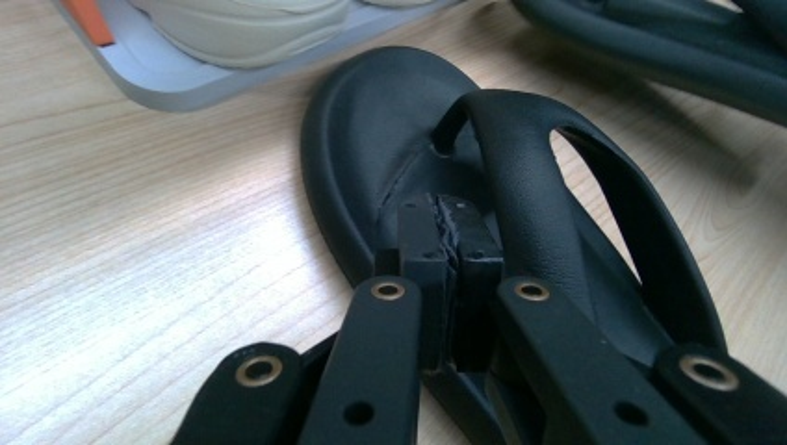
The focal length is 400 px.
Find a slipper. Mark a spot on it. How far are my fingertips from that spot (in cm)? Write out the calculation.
Where the fingertips would meet: at (430, 245), depth ≈ 11.2 cm
Slipper: at (392, 151), depth ≈ 17.4 cm
Ahead = object depth − fingertip depth = 17.4 − 11.2 = 6.2 cm
Right of the fingertips ≈ -1.0 cm
Down from the fingertips ≈ -3.7 cm
Total distance = √(ahead² + right² + down²) = √(6.2² + (-1.0)² + (-3.7)²) = 7.3 cm
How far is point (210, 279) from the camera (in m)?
0.144
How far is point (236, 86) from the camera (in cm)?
17.5
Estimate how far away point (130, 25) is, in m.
0.165
